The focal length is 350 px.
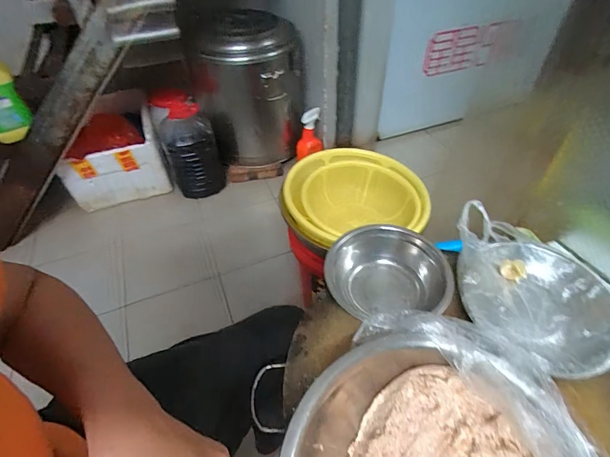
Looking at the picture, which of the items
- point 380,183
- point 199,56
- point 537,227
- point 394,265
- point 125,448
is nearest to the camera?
point 125,448

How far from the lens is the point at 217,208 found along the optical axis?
1.613m

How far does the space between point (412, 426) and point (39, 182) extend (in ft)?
5.509

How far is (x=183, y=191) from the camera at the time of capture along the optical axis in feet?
5.200

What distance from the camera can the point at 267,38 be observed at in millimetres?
1267

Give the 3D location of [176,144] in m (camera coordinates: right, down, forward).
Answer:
(-0.534, -0.350, 1.473)

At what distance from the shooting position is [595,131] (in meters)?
0.513

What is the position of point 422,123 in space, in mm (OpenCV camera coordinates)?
(630, -556, 1811)

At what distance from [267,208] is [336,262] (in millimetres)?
1139

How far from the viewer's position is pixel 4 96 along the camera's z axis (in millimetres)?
1186

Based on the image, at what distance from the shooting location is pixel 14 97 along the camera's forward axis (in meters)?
1.204

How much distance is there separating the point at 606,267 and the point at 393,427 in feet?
1.600

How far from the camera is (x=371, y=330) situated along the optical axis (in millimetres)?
392

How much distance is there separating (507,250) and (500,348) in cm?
22.6

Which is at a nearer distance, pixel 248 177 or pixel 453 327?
pixel 453 327

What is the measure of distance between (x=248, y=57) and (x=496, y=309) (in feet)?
3.982

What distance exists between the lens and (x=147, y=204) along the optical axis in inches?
62.55

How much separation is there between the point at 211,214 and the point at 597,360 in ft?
4.808

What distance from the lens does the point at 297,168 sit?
86.6cm

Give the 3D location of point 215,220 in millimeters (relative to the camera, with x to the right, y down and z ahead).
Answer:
(-408, -37, 1621)

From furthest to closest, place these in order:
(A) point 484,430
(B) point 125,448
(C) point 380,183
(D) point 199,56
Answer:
(D) point 199,56 → (C) point 380,183 → (A) point 484,430 → (B) point 125,448

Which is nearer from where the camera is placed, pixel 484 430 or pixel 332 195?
pixel 484 430

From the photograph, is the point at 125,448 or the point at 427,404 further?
the point at 427,404
